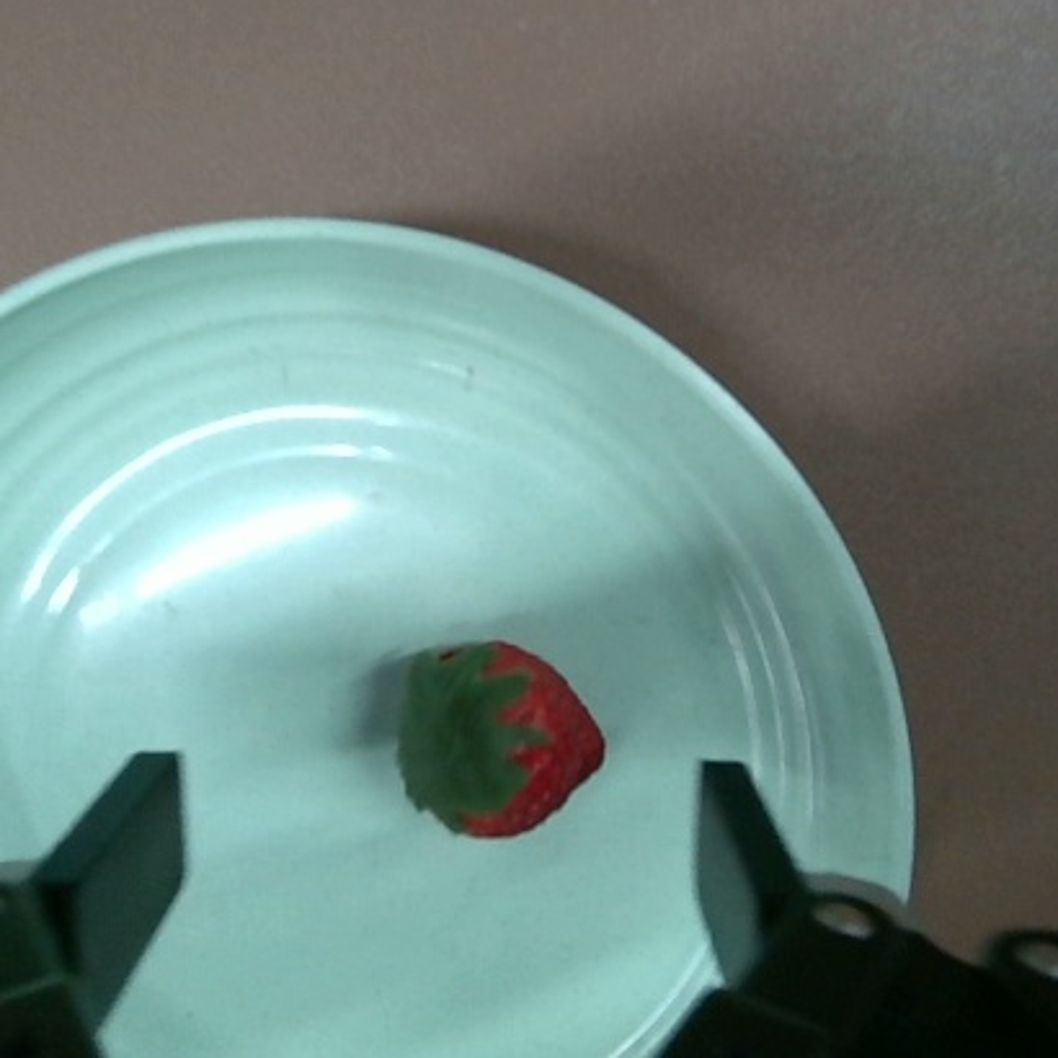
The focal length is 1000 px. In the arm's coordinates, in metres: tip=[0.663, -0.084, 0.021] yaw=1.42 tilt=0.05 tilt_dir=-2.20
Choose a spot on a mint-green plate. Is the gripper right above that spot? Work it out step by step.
Mint-green plate: pixel (223, 465)
Where the gripper would land: (440, 827)
Gap right in the image: about -0.040 m
Gap up in the image: about 0.059 m
Image right, in the arm's axes = (cos(yaw), sin(yaw)) = (cos(1.42), sin(1.42)) = (0.150, 0.989)
Image up, in the arm's axes = (-sin(yaw), cos(yaw)) = (-0.989, 0.150)
Move = gap right * image right + gap up * image up = -0.040 * (0.150, 0.989) + 0.059 * (-0.989, 0.150) = (-0.064, -0.031) m
New position = tip + move = (0.663, -0.084) + (-0.064, -0.031) = (0.599, -0.115) m
Distance to move = sqrt((-0.064)^2 + (-0.031)^2) = 0.071 m
Lined up (within 0.02 m)? 0.071 >= 0.02, so no
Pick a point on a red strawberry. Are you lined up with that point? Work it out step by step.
Red strawberry: pixel (499, 741)
Where the gripper would land: (440, 827)
Gap right in the image: about 0.009 m
Gap up in the image: about 0.018 m
Image right, in the arm's axes = (cos(yaw), sin(yaw)) = (cos(1.42), sin(1.42)) = (0.150, 0.989)
Image up, in the arm's axes = (-sin(yaw), cos(yaw)) = (-0.989, 0.150)
Move = gap right * image right + gap up * image up = 0.009 * (0.150, 0.989) + 0.018 * (-0.989, 0.150) = (-0.016, 0.012) m
New position = tip + move = (0.663, -0.084) + (-0.016, 0.012) = (0.647, -0.072) m
Distance to move = sqrt((-0.016)^2 + 0.012^2) = 0.02000 m
Lined up (within 0.02 m)? 0.02000 >= 0.02, so no
